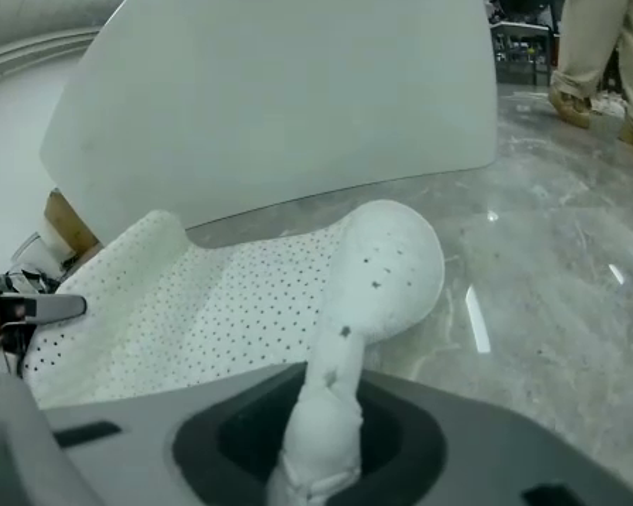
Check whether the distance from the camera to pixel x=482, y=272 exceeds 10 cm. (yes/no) yes
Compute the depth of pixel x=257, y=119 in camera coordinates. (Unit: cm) 35.6 cm
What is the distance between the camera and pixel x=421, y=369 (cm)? 14.3 cm
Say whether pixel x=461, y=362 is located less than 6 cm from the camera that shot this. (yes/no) no
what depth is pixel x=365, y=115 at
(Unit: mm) 327 mm
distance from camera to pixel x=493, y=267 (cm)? 18.3 cm
